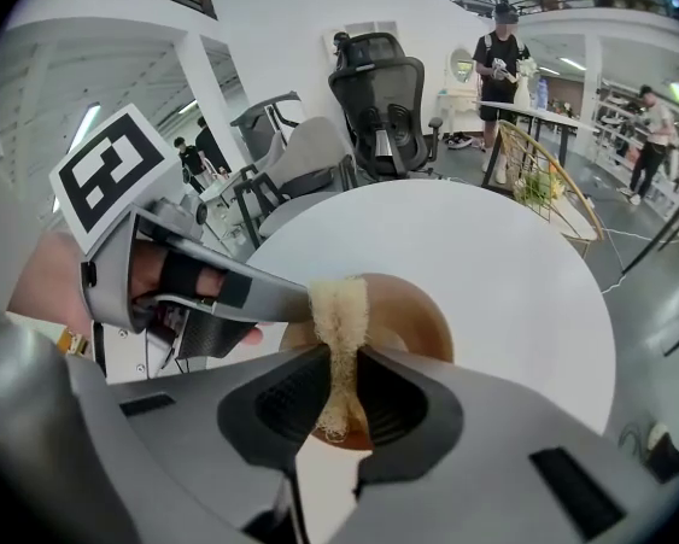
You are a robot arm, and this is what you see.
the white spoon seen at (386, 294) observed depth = white spoon not found
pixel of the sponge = (340, 315)
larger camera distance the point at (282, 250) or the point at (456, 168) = the point at (456, 168)
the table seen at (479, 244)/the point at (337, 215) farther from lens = the point at (337, 215)
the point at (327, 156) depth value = 81.7 centimetres
